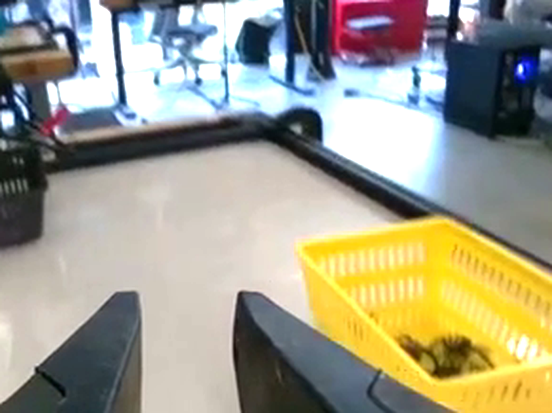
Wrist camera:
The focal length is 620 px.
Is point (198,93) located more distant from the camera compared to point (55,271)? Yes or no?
yes
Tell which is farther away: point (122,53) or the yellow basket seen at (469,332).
point (122,53)
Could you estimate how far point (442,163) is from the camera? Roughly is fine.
3.0 metres
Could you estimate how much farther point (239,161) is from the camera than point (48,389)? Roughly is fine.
0.7 metres
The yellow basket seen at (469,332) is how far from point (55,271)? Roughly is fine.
0.3 metres
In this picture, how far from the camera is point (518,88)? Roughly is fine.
3.4 metres
